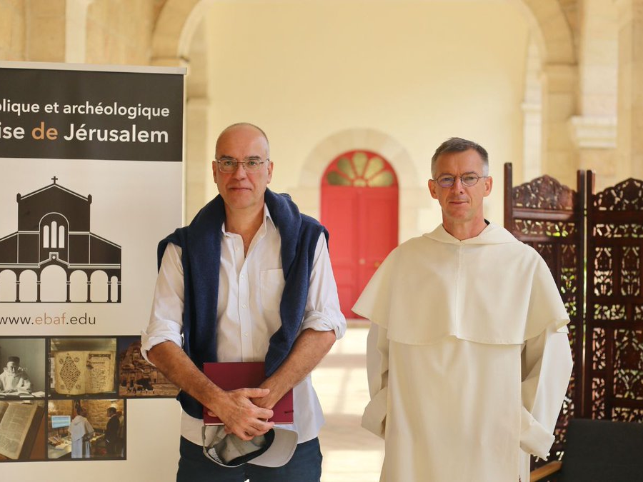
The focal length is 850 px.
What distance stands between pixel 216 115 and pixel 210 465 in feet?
36.7

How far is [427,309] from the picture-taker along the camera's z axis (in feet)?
7.80

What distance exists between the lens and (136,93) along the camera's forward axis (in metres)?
3.27

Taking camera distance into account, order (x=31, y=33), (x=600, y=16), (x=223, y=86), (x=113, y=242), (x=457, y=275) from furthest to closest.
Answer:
(x=223, y=86) > (x=600, y=16) > (x=31, y=33) > (x=113, y=242) > (x=457, y=275)

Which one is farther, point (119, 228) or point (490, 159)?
point (490, 159)

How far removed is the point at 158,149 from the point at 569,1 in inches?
286

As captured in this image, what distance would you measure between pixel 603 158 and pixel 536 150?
12.0 feet

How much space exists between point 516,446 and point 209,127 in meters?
11.4

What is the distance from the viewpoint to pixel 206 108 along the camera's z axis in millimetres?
12760

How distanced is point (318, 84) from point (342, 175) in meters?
1.48

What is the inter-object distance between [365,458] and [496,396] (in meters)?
3.59

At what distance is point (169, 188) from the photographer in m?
3.26

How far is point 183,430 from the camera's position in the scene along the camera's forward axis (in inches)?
99.9

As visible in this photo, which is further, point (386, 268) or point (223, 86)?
point (223, 86)

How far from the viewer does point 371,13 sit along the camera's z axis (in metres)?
13.3

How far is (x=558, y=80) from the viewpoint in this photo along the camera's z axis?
31.2 ft

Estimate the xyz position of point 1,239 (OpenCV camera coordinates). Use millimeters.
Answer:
(-1205, -5, 3232)

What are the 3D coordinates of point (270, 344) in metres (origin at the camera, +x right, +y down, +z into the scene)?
(-0.14, 0.29, 2.41)

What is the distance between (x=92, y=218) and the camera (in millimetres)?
3259

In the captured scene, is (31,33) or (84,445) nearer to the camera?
(84,445)

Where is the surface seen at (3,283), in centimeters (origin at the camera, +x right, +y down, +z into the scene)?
(-119, 16, 323)

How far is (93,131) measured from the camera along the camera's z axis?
129 inches

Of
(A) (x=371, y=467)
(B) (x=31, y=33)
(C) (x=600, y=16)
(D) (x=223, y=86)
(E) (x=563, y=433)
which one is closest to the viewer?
(E) (x=563, y=433)
